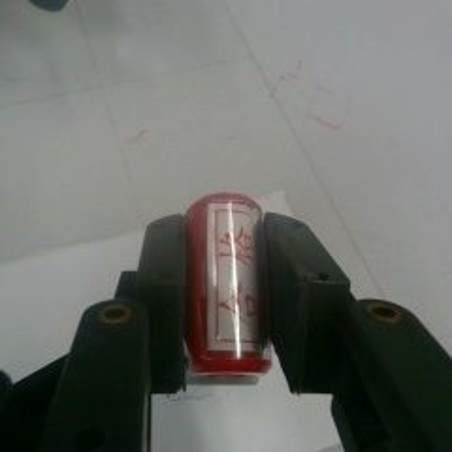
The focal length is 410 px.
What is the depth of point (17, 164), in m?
0.20
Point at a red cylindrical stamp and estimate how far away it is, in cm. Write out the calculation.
Location: (225, 290)
Edge pixels: (218, 194), (230, 374)
Span in pixels = sqrt((230 - 218)**2 + (374 - 194)**2) = 180 px
Real span ~ 4.0 cm
Depth = focal length * real span / span in pixels = 410 * 4.0 / 180 = 9.1 cm
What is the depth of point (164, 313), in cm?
7.5
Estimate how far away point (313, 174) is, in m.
0.21
